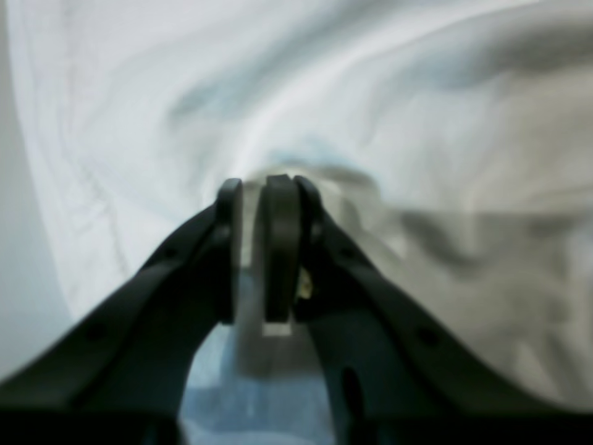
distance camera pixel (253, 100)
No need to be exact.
Approximately 5 inches.
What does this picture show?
A blurry close-up of a black two-fingered gripper over a white cloth, with a pale surface visible at the left.
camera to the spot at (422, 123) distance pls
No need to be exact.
Approximately 5 inches.
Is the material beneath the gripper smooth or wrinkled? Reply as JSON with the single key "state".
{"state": "wrinkled"}
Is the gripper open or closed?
Nearly closed, with a small gap
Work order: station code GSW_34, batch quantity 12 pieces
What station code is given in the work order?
GSW_34
